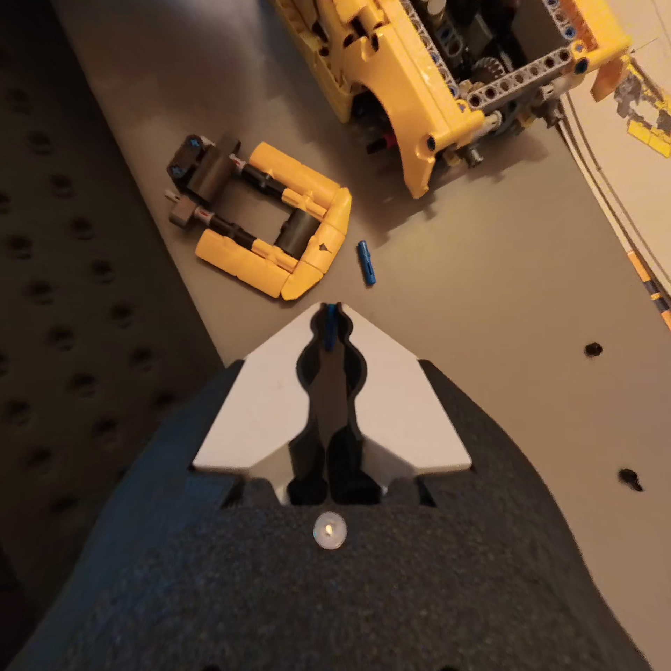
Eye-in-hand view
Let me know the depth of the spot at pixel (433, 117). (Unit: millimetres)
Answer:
Maybe 114mm.
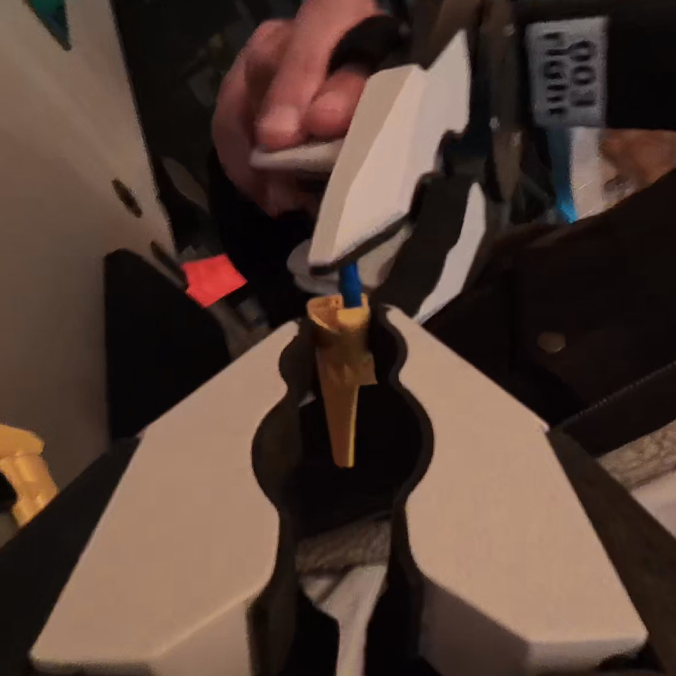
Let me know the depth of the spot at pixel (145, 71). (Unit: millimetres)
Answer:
Maybe 1182mm.
